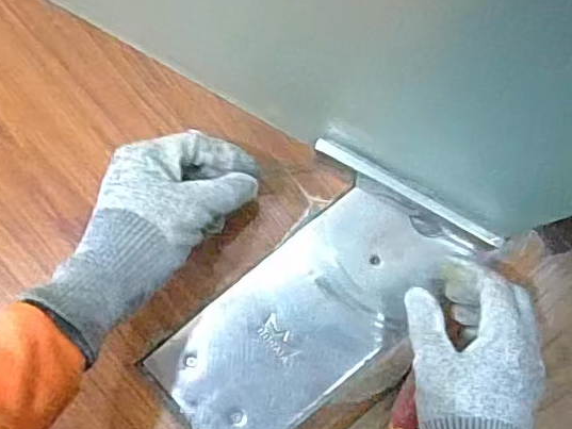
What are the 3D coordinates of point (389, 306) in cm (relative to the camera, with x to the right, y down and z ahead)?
(8.6, 7.6, 50.5)

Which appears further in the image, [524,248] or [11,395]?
[524,248]

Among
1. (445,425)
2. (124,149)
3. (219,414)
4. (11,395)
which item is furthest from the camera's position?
(219,414)

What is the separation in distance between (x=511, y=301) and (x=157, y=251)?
23.9 centimetres

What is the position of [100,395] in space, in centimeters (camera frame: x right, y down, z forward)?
(-14.3, 14.2, 49.3)

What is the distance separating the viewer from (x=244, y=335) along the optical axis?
50.3 centimetres

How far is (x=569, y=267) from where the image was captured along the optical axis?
520 millimetres

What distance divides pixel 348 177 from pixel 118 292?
22.0 centimetres

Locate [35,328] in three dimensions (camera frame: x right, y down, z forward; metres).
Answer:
(-0.137, 0.064, 0.357)

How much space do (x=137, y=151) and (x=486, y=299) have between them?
0.843 ft

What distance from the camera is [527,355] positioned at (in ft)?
1.27

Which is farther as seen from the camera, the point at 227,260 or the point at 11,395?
the point at 227,260

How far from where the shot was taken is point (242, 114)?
0.54 meters

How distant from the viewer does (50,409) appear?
0.37 m

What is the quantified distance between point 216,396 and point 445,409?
19.7 cm

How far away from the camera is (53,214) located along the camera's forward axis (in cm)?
52.3

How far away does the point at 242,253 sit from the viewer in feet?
1.67

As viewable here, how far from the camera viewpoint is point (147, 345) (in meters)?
0.50

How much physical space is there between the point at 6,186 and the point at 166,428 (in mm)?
231

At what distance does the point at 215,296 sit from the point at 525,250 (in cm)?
26.5

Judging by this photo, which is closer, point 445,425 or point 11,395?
point 11,395

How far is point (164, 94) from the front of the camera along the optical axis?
540mm

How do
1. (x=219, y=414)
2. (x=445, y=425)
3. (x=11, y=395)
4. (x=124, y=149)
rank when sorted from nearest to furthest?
(x=11, y=395)
(x=445, y=425)
(x=124, y=149)
(x=219, y=414)
